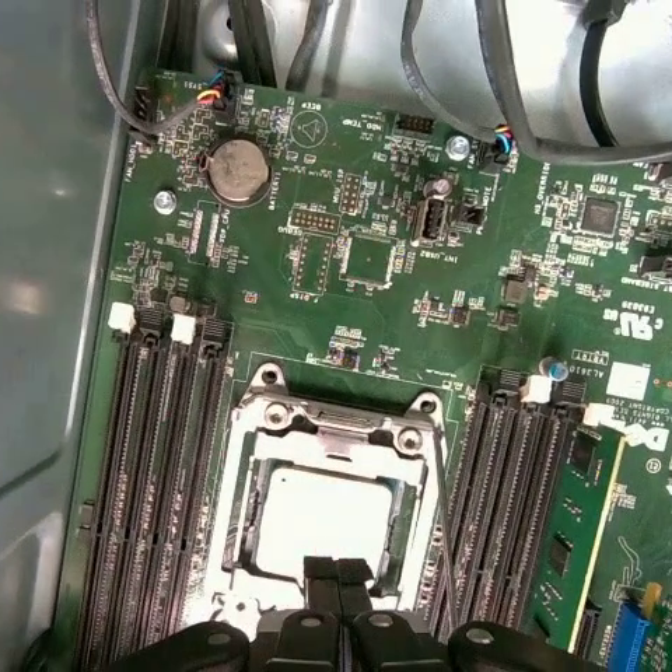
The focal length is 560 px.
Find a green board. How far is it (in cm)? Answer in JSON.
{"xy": [329, 283], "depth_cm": 19.1}
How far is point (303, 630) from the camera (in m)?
0.103
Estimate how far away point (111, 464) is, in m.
0.195
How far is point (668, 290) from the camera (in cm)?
18.7
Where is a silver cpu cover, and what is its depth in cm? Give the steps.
Position in the image: (324, 479)
Edge pixels: (220, 487), (431, 532)
Size in pixels = sqrt((431 - 220)^2 + (532 - 487)^2) = 216 px
Actual size ≈ 7.7 cm
Depth = focal length * actual size / size in pixels = 560 * 7.7 / 216 = 20.0 cm
